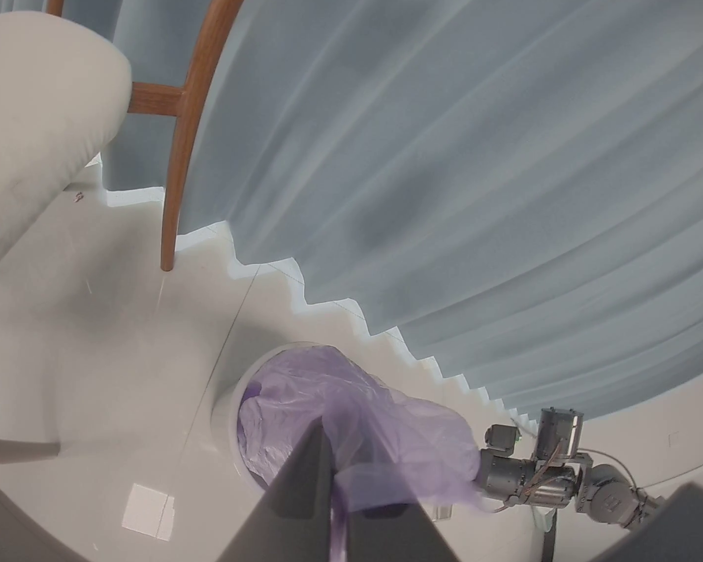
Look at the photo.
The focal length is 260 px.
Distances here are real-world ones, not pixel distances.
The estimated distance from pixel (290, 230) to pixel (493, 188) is 0.38 m.
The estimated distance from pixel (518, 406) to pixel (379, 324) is 1.01 m.
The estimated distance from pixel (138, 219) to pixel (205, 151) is 0.28 m.
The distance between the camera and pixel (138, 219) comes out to 0.46 m.
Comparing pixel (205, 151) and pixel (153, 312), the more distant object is pixel (153, 312).
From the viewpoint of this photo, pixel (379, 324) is 0.73 m away.
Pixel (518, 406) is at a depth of 1.10 m.
